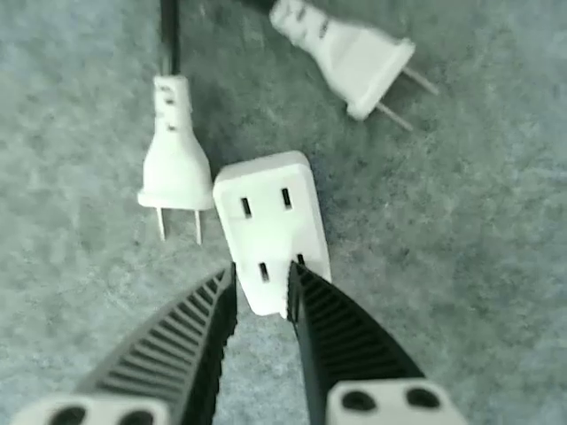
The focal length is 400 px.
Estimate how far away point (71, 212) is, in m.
0.14
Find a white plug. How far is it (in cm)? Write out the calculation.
Location: (178, 183)
Edge pixels: (147, 154), (207, 161)
Span in pixels = sqrt((207 - 147)**2 + (161 - 154)**2) = 60 px
Physical span ~ 1.8 cm
Distance = focal length * physical span / span in pixels = 400 * 1.8 / 60 = 12.0 cm
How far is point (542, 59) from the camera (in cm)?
12.5
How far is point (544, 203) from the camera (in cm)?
13.9
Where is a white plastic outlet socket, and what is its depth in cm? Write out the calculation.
Location: (264, 197)
Edge pixels: (230, 247), (322, 224)
Span in pixels = sqrt((322 - 230)**2 + (247 - 224)**2) = 95 px
Physical span ~ 3.0 cm
Distance = focal length * physical span / span in pixels = 400 * 3.0 / 95 = 12.6 cm
